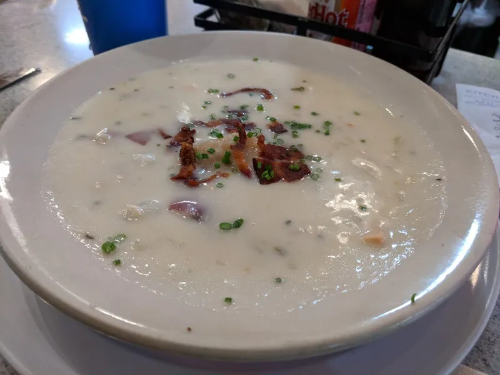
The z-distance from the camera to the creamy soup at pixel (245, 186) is 28.7 centimetres.
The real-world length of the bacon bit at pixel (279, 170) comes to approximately 2.6 centimetres.
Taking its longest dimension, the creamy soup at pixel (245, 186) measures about 17.9 centimetres.
